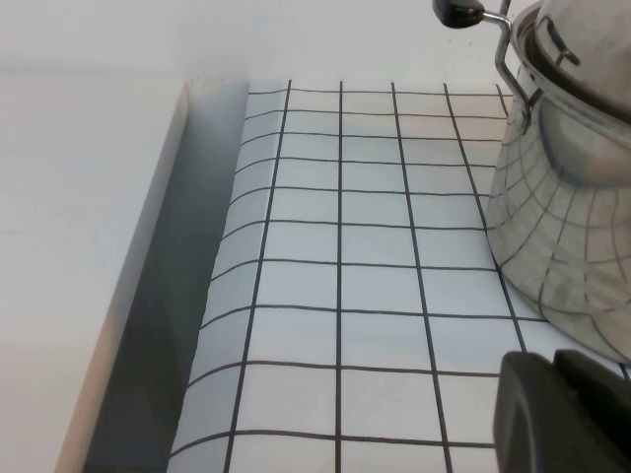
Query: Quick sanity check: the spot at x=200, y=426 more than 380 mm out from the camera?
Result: no
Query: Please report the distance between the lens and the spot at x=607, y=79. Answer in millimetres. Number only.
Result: 266
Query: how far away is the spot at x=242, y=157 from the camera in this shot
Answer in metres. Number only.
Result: 0.493
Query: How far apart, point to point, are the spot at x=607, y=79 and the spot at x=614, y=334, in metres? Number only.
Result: 0.139
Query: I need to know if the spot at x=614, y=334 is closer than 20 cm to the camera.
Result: no
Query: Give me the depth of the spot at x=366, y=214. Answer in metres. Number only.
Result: 0.422
